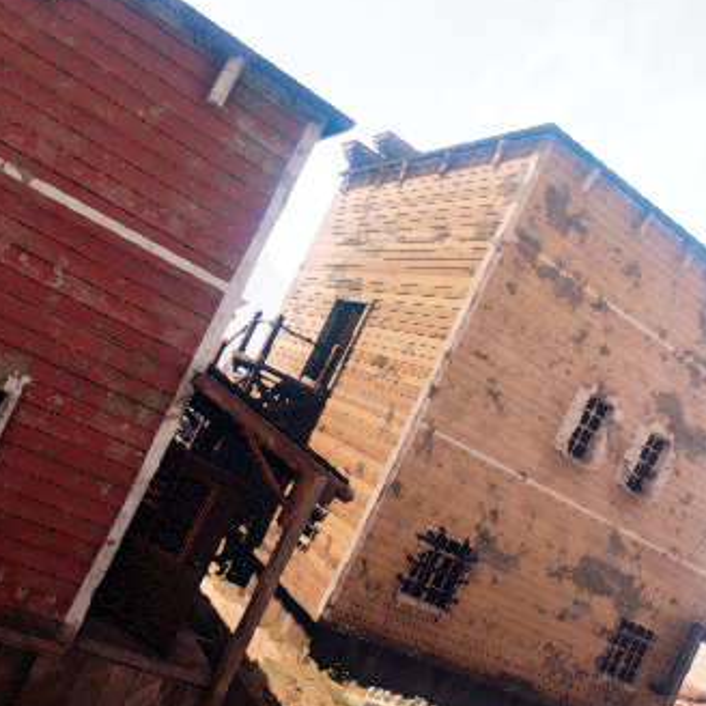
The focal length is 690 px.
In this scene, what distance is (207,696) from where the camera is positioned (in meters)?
7.45

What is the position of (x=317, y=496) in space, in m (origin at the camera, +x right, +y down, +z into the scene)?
(-0.44, 1.58, 7.72)

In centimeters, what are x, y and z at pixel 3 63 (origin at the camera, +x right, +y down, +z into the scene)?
(-314, -262, 570)

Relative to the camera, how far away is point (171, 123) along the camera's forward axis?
21.4ft

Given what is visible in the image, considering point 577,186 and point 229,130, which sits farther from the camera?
point 577,186

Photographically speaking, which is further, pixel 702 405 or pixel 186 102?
pixel 702 405

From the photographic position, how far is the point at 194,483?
10.2 m

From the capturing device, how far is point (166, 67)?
6441 millimetres

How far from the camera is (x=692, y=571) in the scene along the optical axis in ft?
58.6

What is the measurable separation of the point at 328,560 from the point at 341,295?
681cm

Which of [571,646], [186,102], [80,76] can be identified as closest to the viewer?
[80,76]

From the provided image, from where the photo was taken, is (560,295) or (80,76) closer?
(80,76)

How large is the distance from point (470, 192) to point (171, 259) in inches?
390

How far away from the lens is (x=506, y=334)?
1420 cm

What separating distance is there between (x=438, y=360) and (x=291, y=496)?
6.53 m

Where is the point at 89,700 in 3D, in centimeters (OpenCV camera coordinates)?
(-277, 363, 686)

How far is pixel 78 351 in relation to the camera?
636 cm

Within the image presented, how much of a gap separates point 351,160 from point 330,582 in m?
12.6

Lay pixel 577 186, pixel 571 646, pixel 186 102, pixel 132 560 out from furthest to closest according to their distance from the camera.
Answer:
1. pixel 571 646
2. pixel 577 186
3. pixel 132 560
4. pixel 186 102

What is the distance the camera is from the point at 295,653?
12.6 metres

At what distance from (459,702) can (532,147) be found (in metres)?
11.4

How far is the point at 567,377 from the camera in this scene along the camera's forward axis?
15.1 meters

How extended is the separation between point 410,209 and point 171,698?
1249cm
